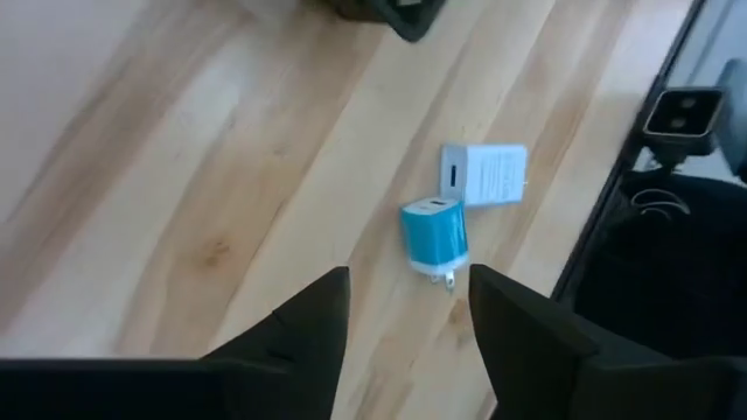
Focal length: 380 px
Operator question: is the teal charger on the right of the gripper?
yes
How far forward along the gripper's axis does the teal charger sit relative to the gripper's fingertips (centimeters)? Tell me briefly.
Around 8.3cm forward.
